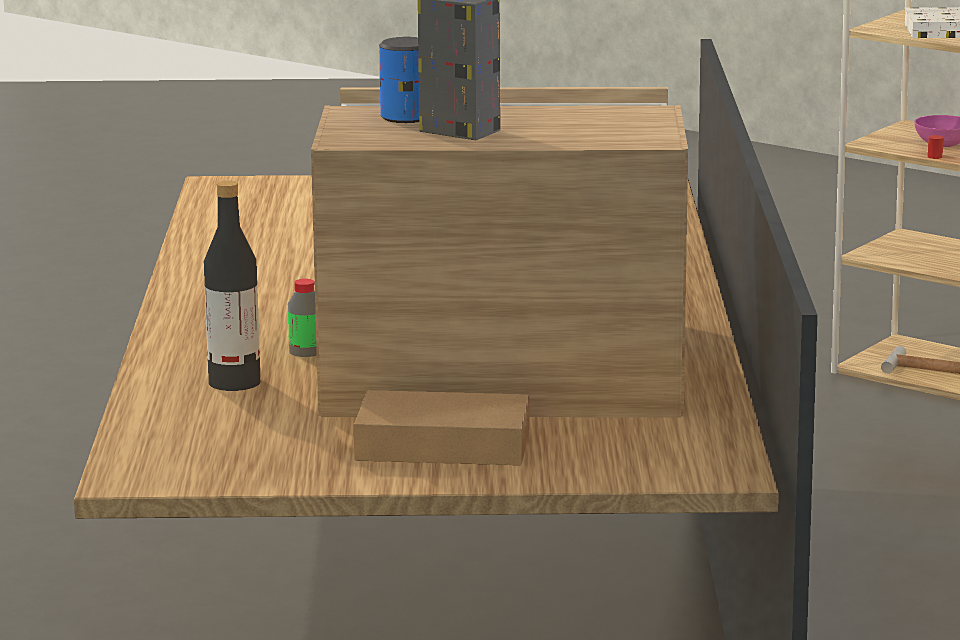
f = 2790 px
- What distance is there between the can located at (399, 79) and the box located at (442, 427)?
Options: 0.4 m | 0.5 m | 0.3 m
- 0.5 m
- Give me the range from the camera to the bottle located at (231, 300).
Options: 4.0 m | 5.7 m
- 4.0 m
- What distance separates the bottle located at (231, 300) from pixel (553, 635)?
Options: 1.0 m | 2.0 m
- 1.0 m
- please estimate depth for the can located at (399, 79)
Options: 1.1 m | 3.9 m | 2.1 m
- 3.9 m
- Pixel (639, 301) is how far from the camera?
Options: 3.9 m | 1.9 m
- 3.9 m
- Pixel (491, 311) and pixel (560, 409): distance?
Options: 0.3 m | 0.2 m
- 0.2 m
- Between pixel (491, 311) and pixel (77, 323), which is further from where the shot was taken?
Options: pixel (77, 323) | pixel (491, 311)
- pixel (77, 323)
